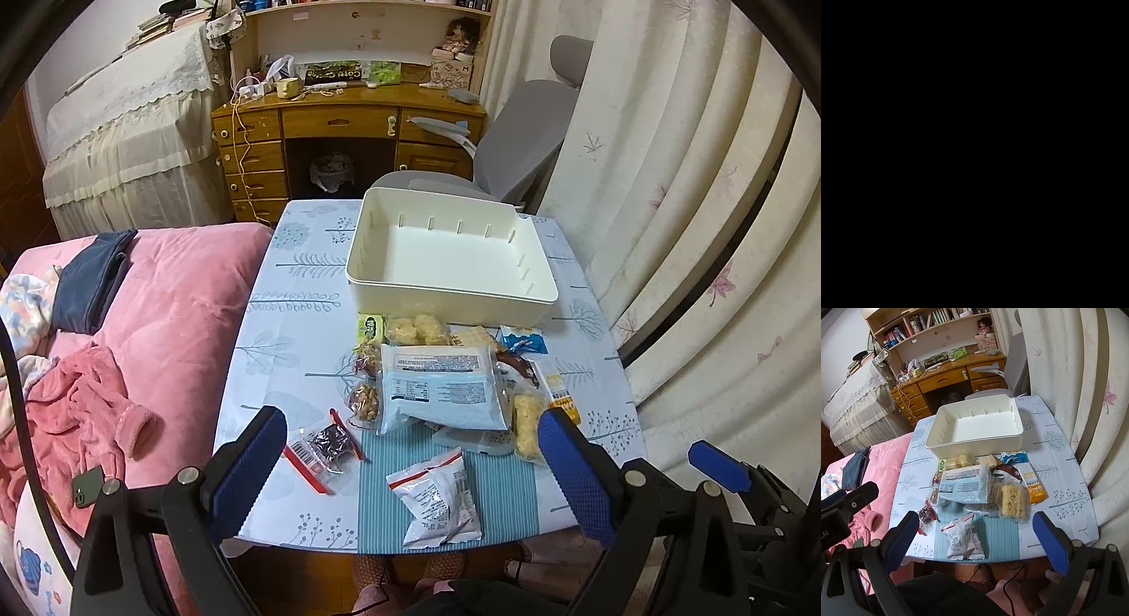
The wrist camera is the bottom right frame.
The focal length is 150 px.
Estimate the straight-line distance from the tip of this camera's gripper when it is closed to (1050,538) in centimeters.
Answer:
6.9

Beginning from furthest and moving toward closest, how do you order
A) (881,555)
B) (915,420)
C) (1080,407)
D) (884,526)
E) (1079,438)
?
1. (915,420)
2. (884,526)
3. (1079,438)
4. (1080,407)
5. (881,555)

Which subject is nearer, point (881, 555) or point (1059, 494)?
point (881, 555)

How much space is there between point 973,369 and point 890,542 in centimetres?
127.5

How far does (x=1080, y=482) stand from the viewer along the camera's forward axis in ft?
1.153

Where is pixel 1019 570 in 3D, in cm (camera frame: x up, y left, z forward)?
(-63.6, -26.6, 65.3)

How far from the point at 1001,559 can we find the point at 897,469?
2.396 feet

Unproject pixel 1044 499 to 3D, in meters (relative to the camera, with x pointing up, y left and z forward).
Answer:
(-0.100, -0.192, 0.358)

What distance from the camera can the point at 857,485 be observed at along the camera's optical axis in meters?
0.794

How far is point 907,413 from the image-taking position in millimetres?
1463

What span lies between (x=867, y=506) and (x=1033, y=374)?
3.691 ft

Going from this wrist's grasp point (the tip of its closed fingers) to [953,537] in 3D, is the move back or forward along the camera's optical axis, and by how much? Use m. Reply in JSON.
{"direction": "forward", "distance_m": 0.180}

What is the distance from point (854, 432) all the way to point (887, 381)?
0.853 meters

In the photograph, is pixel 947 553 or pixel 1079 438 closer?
pixel 947 553

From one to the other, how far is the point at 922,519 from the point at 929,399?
1.377 m

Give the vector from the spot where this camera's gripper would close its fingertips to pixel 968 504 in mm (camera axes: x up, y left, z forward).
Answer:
(-67, 18, 242)

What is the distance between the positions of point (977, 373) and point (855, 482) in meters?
1.328

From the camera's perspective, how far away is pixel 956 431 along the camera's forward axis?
23.65 inches

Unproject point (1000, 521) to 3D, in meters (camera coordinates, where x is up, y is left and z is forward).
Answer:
(-0.155, -0.066, 0.355)

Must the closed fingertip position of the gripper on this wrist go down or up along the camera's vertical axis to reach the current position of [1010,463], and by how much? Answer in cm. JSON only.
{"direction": "up", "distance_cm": 4.2}

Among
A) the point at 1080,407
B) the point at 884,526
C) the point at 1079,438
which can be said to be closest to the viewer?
the point at 1080,407

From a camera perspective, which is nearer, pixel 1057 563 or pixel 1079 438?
pixel 1057 563

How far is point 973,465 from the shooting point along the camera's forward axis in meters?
0.409

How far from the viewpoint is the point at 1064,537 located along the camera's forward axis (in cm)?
7.3

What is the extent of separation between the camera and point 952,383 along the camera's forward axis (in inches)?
47.81

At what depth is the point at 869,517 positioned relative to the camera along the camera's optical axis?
21.60 inches

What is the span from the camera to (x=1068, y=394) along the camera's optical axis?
338 millimetres
